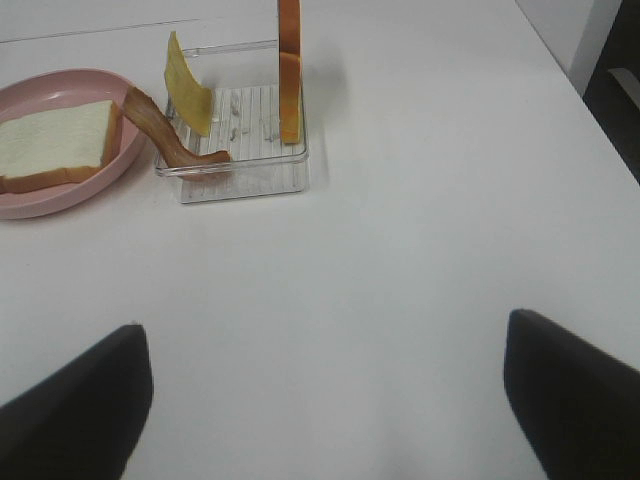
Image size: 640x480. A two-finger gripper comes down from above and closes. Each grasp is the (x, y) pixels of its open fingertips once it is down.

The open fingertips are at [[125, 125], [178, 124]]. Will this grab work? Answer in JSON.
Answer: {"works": true}

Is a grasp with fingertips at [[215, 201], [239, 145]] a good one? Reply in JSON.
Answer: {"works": true}

